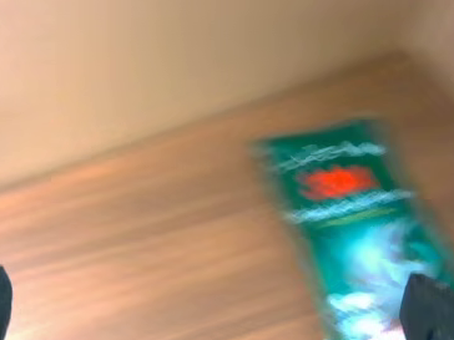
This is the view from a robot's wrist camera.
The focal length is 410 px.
Prompt: Please say whether the package at <369, 242> lies to the right of the robot's hand.
Response: Yes

Prompt: After going 400mm forward, am I still short of the package at <369, 242>?
Response: No

